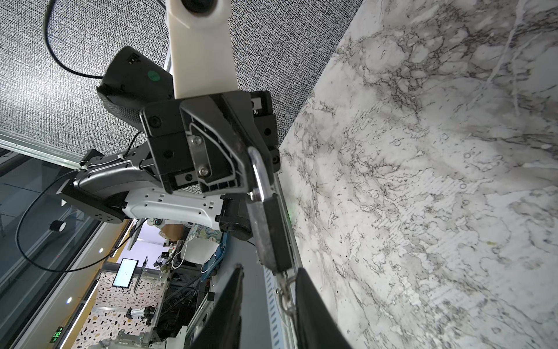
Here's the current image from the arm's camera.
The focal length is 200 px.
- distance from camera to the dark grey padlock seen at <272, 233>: 0.08 meters
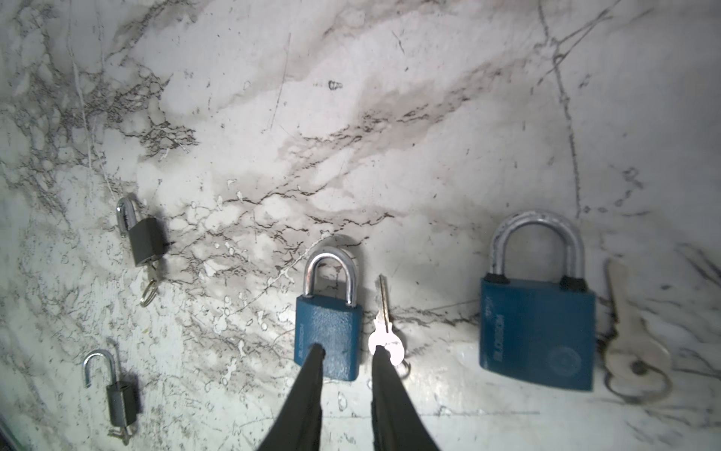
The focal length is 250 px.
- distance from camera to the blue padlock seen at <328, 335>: 0.13 meters
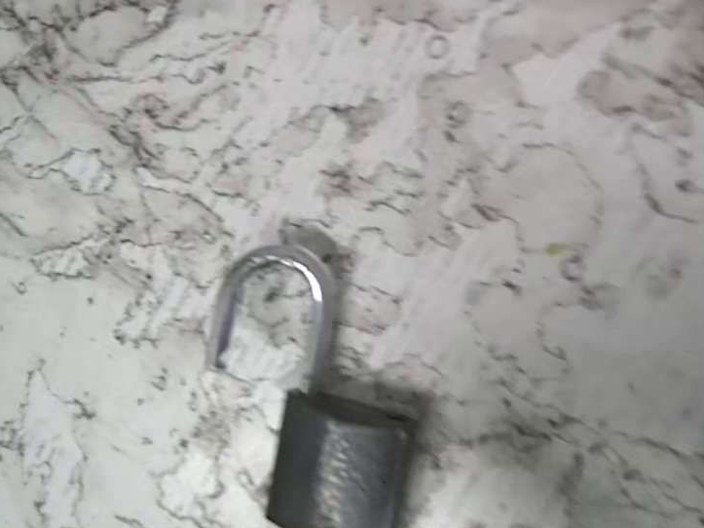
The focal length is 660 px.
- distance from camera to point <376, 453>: 0.14 meters
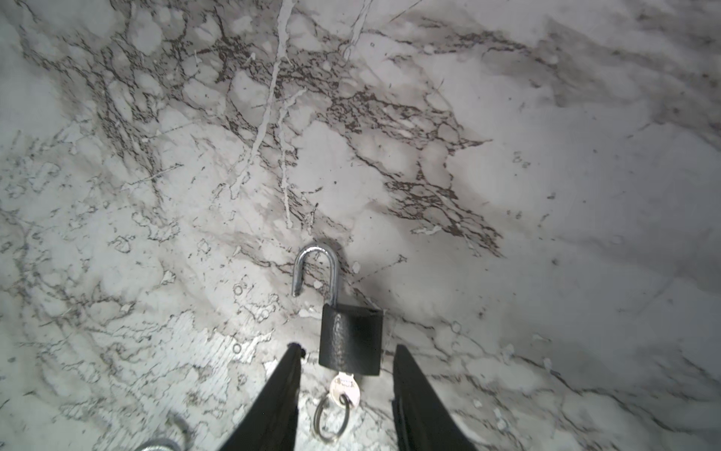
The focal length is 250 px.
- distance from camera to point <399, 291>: 0.14 meters
